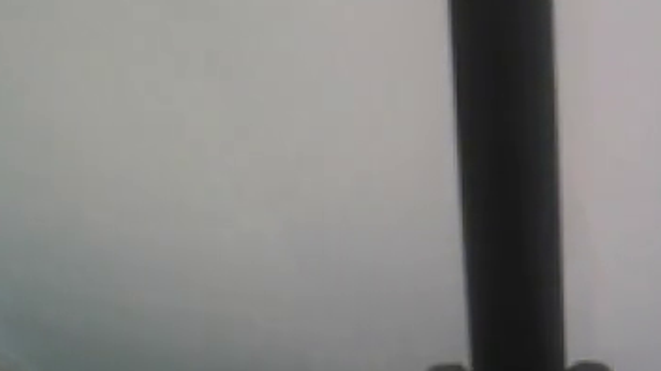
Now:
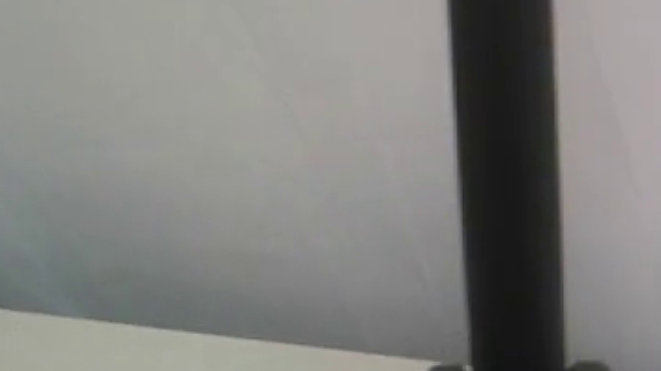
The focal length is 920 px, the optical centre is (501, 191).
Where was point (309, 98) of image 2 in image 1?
[290, 193]
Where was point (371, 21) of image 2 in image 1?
[357, 135]
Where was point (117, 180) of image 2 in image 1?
[89, 244]
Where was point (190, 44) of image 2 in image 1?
[179, 132]
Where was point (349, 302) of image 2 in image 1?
out of view
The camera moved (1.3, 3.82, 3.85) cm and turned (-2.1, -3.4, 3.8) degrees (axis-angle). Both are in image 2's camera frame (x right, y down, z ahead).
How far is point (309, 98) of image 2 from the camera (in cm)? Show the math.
In image 1: (290, 193)
Lens distortion: small
Without the rotation = (290, 193) rotated by (2.1, 3.4, -3.8) degrees = (346, 171)
Shift in y = 171 - 98 = 73 px
Pixels from centre = 171 - 191 = -20 px
Depth = (focal length × move down - pixels from centre × move ahead) / shift = (920 × 3.82 - (-20) × 3.85) / 73 = (3514.4 - (-77)) / 73 = 3591.4 / 73 = 49.2 cm
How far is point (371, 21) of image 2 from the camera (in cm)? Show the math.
In image 1: (357, 135)
Lens distortion: small
Without the rotation = (357, 135) rotated by (2.1, 3.4, -3.8) degrees = (408, 109)
Shift in y = 109 - 21 = 88 px
Pixels from centre = 109 - 191 = -82 px
Depth = (focal length × move down - pixels from centre × move ahead) / shift = (920 × 3.82 - (-82) × 3.85) / 88 = (3514.4 - (-315.7)) / 88 = 3830.1 / 88 = 43.5 cm
